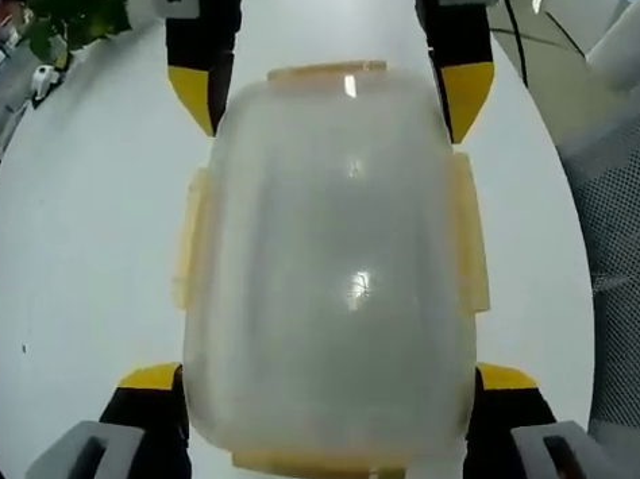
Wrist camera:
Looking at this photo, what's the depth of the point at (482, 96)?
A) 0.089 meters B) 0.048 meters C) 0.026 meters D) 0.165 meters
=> A) 0.089 meters
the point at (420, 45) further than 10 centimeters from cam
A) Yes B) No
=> A) Yes
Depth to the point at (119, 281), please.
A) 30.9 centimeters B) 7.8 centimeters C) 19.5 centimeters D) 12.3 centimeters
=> C) 19.5 centimeters
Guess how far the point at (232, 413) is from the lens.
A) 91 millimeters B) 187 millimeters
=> A) 91 millimeters
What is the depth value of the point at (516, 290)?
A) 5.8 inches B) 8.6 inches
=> A) 5.8 inches
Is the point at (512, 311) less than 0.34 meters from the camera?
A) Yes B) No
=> A) Yes
